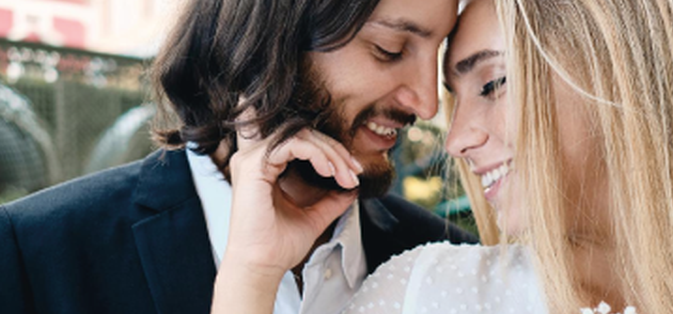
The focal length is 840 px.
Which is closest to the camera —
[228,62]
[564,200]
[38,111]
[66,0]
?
[564,200]

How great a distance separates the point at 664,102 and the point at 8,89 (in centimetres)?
1270

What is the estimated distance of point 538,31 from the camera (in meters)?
1.89

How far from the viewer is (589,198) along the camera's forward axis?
199 cm

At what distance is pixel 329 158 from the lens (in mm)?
1999

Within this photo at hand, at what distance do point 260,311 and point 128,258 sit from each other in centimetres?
46

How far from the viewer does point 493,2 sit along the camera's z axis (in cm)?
203

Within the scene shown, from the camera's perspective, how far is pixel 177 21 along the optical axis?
247cm

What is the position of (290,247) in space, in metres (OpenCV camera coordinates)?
(-0.10, 0.20, 1.87)

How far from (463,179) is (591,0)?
758 millimetres

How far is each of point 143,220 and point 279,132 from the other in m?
0.41

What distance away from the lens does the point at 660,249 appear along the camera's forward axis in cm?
183

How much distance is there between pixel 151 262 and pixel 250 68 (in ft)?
1.90

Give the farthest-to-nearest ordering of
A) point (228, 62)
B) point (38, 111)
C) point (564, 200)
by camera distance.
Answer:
point (38, 111) → point (228, 62) → point (564, 200)

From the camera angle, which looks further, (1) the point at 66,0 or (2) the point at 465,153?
(1) the point at 66,0

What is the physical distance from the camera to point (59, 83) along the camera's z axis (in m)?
14.2

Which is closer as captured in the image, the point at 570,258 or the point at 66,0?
the point at 570,258

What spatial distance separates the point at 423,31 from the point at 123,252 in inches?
36.3

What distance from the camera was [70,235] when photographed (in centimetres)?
200

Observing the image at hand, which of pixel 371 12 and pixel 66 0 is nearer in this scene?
pixel 371 12

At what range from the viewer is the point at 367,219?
2.49 meters

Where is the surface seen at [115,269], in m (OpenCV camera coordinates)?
(-0.54, 0.27, 2.00)

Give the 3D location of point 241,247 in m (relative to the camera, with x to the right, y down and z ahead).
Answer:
(-0.21, 0.20, 1.81)
